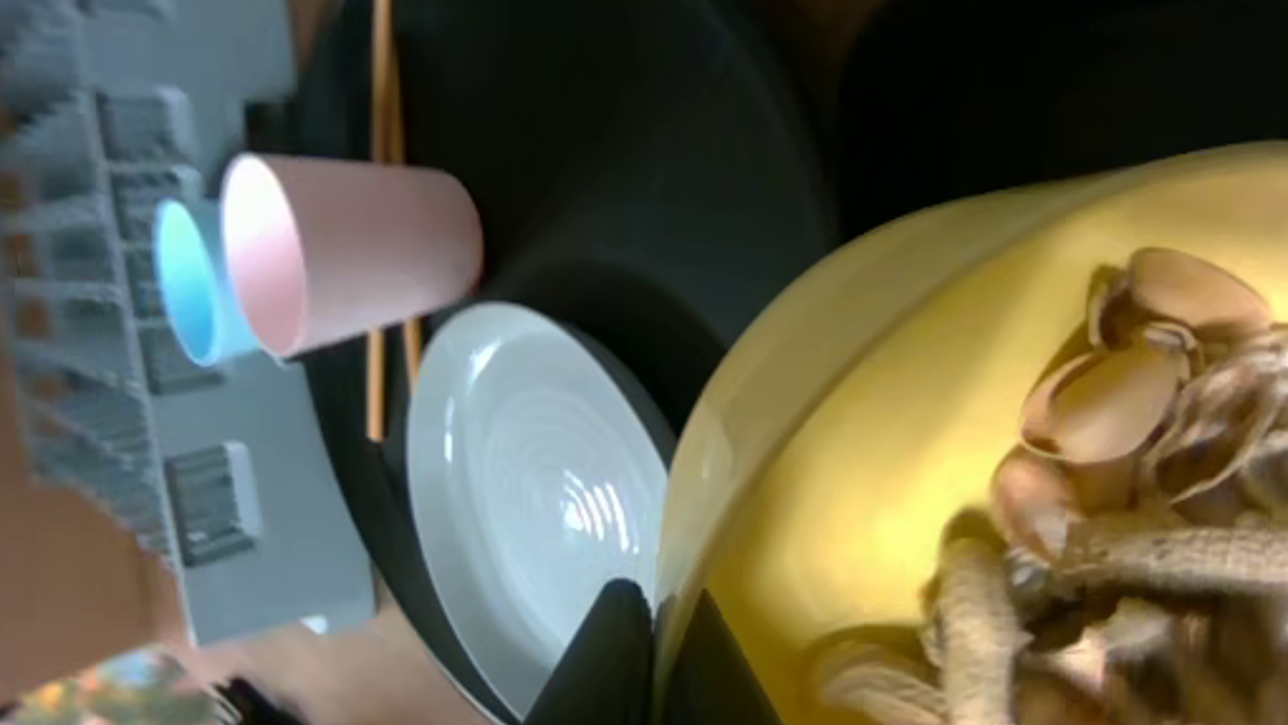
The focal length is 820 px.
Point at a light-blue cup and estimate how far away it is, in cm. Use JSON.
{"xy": [188, 238], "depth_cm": 38.6}
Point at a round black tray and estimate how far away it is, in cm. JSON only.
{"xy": [602, 102], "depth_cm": 28.4}
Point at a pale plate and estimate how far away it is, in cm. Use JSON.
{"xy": [541, 443], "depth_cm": 33.8}
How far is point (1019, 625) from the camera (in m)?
0.123
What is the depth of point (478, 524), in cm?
38.4
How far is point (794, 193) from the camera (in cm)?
23.4
